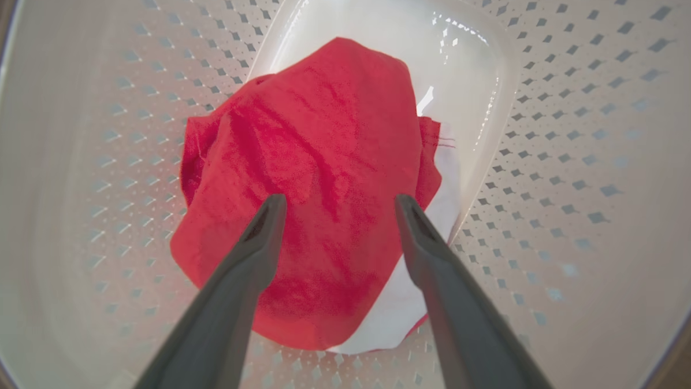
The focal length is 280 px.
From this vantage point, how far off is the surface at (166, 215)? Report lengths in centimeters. Around 19.5 cm.
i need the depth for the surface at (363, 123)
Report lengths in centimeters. That's 16.1 cm.
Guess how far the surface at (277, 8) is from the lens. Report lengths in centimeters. About 19.5 cm from the camera.
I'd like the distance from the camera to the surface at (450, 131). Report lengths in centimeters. Roughly 20.9 cm from the viewpoint.
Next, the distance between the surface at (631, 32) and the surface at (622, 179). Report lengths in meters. That's roughly 0.063 m.
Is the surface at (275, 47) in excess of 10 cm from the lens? Yes
